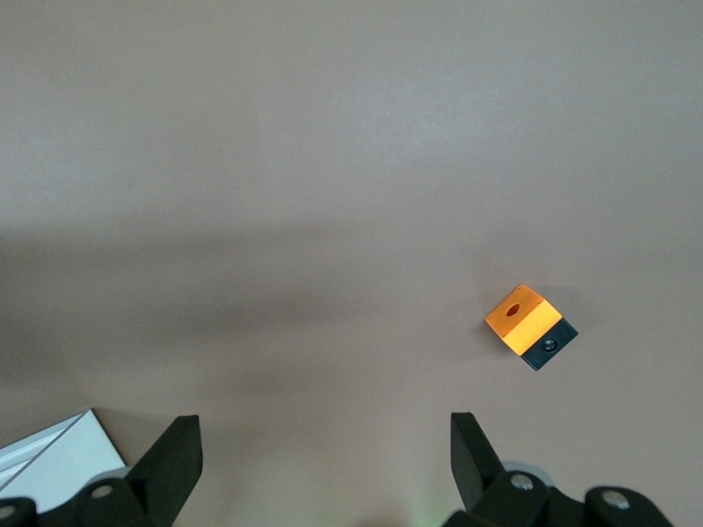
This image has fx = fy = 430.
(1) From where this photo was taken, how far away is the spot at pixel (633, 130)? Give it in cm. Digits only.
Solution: 53.5
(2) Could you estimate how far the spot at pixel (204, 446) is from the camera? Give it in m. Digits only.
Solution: 0.639
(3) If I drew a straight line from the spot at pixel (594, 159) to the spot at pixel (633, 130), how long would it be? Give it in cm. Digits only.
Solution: 5.8
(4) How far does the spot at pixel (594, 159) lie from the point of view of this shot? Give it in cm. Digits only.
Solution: 54.3
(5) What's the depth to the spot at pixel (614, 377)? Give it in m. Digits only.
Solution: 0.612
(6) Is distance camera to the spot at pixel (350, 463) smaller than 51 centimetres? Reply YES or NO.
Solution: NO
